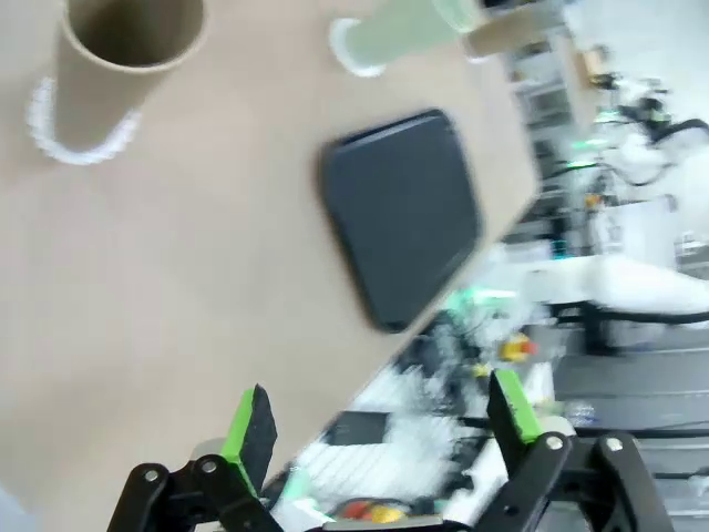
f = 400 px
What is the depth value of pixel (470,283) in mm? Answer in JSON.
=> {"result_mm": 964}
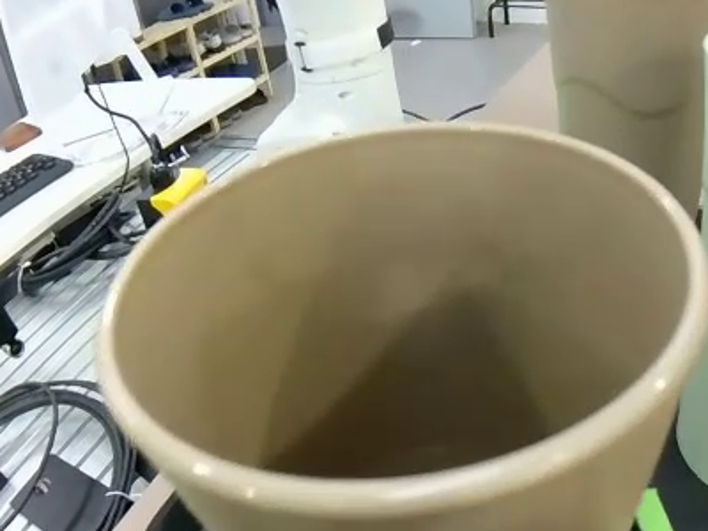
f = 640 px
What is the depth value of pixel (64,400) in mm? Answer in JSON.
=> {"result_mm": 501}
